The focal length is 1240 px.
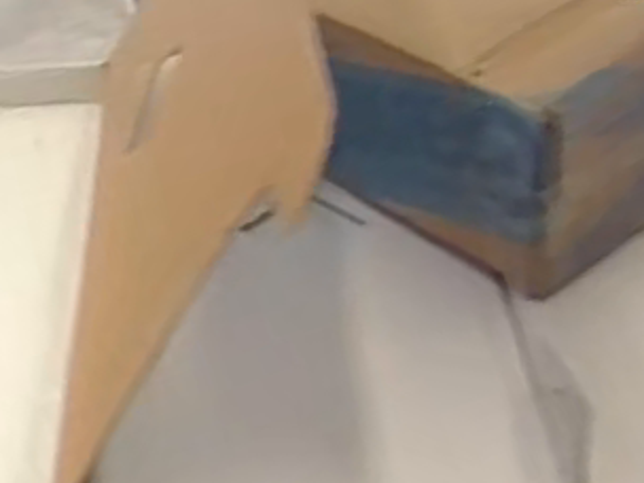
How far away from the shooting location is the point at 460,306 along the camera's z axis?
3.430 feet

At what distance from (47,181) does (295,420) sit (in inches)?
16.05

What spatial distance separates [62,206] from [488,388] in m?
0.448

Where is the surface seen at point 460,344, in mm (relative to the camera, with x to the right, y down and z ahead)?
(113, 83, 1015)

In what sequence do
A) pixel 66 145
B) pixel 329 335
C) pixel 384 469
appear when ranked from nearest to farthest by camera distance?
1. pixel 384 469
2. pixel 329 335
3. pixel 66 145

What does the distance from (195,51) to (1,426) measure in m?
0.318

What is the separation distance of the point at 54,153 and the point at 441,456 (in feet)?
1.789

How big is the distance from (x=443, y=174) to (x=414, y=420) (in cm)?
19.6

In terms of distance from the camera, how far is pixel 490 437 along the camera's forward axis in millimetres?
921

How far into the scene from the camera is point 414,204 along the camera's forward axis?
3.460 ft

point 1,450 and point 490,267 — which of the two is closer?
point 1,450

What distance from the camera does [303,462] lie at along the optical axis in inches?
35.84

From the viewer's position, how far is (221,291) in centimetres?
98.2

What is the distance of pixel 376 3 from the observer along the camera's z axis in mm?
1000

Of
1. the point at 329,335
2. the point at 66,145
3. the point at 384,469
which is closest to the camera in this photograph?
the point at 384,469

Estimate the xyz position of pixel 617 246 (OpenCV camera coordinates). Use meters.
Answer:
(0.254, 0.005, 1.066)

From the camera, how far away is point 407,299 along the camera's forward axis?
104.6cm

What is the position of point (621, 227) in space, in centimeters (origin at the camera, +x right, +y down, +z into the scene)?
(25.4, -1.2, 104.9)

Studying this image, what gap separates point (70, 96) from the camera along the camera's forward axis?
1.360 metres

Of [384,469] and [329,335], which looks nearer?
[384,469]

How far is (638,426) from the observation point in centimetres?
107.3

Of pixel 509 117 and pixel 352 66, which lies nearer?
pixel 509 117

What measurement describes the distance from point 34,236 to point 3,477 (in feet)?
0.967
